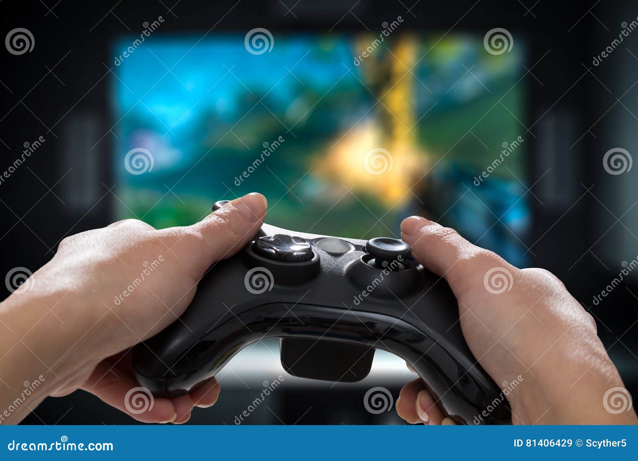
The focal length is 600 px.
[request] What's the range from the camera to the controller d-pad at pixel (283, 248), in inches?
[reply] Close to 9.7 inches.
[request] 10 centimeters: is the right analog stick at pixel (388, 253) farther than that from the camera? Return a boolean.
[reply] True
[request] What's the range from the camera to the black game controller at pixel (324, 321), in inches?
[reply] That's 9.3 inches.
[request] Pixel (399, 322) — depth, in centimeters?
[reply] Estimated at 23.5 centimeters.
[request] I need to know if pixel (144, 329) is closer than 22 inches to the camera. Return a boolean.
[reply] True
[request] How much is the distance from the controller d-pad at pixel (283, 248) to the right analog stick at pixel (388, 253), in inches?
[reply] 1.7 inches
